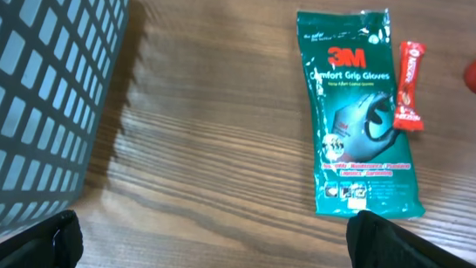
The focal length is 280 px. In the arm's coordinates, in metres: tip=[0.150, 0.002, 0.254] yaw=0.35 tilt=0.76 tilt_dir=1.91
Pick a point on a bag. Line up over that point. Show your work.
Bag: at (363, 165)
Going straight down, the gripper lands at: (215, 217)
Offset right in the picture ≈ 0.186 m
Offset up in the picture ≈ 0.064 m
Picture right, in the arm's axes = (cos(yaw), sin(yaw)) = (cos(0.35), sin(0.35)) = (0.939, 0.343)
Picture up, in the arm's axes = (-sin(yaw), cos(yaw)) = (-0.343, 0.939)
Move = offset right × picture right + offset up × picture up = 0.186 × (0.939, 0.343) + 0.064 × (-0.343, 0.939) = (0.153, 0.124) m
Target = tip + move = (0.150, 0.002) + (0.153, 0.124) = (0.303, 0.126) m
Length of the move = √(0.153² + 0.124²) = 0.197 m
Lined up before the move (within 0.02 m)? 0.197 ≥ 0.02, so no
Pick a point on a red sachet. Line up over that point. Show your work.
Red sachet: at (408, 121)
Going straight down, the gripper lands at: (215, 217)
Offset right in the picture ≈ 0.248 m
Offset up in the picture ≈ 0.120 m
Picture right, in the arm's axes = (cos(yaw), sin(yaw)) = (cos(0.35), sin(0.35)) = (0.939, 0.343)
Picture up, in the arm's axes = (-sin(yaw), cos(yaw)) = (-0.343, 0.939)
Move = offset right × picture right + offset up × picture up = 0.248 × (0.939, 0.343) + 0.120 × (-0.343, 0.939) = (0.192, 0.198) m
Target = tip + move = (0.150, 0.002) + (0.192, 0.198) = (0.342, 0.200) m
Length of the move = √(0.192² + 0.198²) = 0.276 m
Lined up before the move (within 0.02 m)? 0.276 ≥ 0.02, so no
